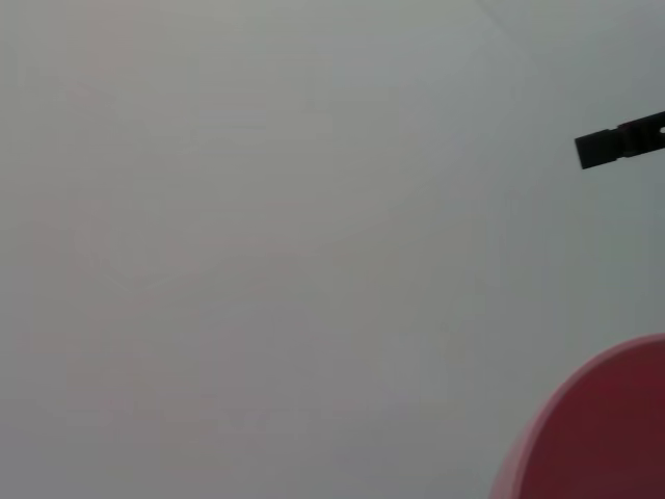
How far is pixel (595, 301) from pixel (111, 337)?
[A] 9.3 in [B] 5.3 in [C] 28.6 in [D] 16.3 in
D
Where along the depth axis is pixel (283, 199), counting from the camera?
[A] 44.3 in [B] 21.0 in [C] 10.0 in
B
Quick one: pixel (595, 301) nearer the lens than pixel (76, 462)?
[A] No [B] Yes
A
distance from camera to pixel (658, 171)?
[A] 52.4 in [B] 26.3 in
B
